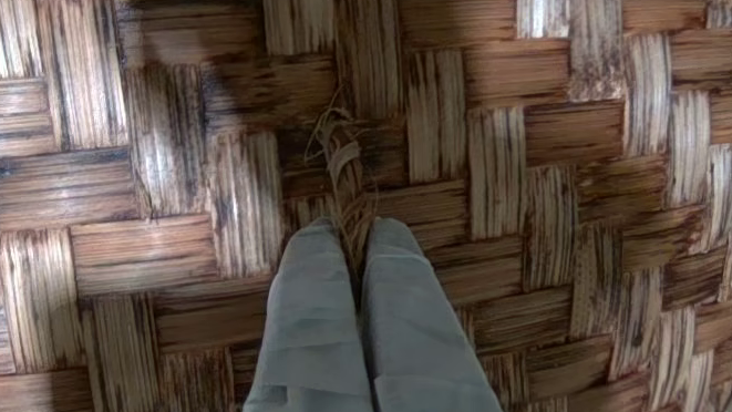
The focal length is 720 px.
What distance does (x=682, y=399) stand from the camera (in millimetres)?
188

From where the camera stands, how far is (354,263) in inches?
4.79

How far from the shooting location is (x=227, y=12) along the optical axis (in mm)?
129

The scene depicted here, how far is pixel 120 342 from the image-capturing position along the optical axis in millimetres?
131

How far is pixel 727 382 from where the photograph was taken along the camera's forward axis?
0.196 m

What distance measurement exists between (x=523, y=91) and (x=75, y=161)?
0.088m

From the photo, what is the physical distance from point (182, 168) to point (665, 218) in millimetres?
110

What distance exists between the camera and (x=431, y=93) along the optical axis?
0.468 ft

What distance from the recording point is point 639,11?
15.9cm

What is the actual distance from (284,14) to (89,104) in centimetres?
3.9

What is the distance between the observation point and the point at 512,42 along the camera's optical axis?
14.8cm

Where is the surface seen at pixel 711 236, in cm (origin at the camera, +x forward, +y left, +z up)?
(17.9, -8.2, -0.8)

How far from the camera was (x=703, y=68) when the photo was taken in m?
0.169

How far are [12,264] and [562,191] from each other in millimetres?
111

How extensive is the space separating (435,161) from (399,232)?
1.00 inches

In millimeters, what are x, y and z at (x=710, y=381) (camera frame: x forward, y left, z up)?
(192, -88, -46)

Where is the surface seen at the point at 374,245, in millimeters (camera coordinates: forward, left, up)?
(121, -1, -7)

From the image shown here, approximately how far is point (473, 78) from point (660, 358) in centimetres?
8.6
